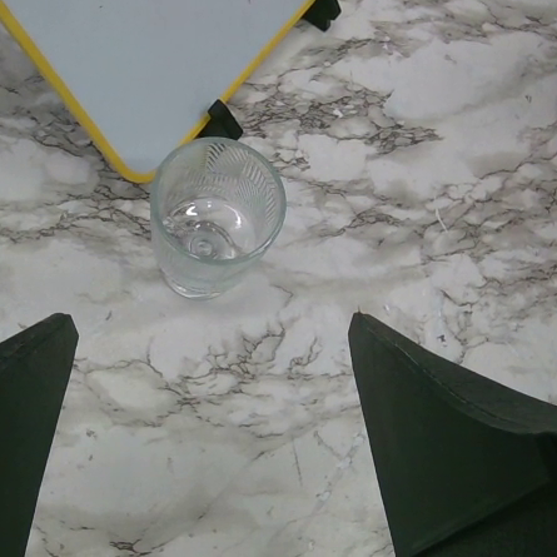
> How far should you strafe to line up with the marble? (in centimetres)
18.7 right
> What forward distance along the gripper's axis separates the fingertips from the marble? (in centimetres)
26.8
